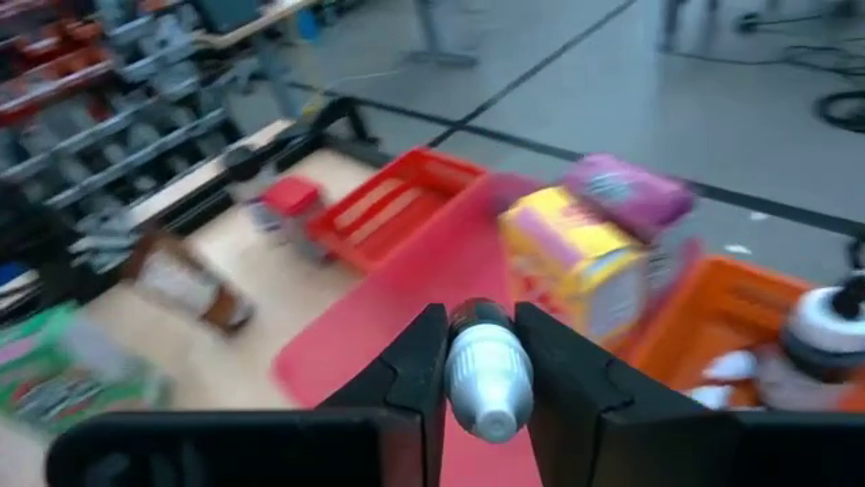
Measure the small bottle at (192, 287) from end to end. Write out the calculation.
Physical size ≈ 12.0 cm
Opposite edges: (134, 248), (247, 323)
Apparent size = √((247 - 134)² + (323 - 248)²) = 136 px
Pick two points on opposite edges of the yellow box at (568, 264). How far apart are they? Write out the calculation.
Physical size ≈ 9.7 cm
Opposite edges: (501, 215), (639, 315)
Apparent size = √((639 - 501)² + (315 - 215)²) = 170 px
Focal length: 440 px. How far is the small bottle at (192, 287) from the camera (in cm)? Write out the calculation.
Distance from the camera = focal length × physical size / apparent size = 440 × 12.0 / 136 = 38.8 cm
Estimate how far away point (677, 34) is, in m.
2.479
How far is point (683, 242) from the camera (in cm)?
25.0
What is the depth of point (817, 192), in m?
1.427
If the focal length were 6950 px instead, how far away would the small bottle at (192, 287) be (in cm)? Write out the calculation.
Distance from the camera = focal length × physical size / apparent size = 6950 × 12.0 / 136 = 613.2 cm
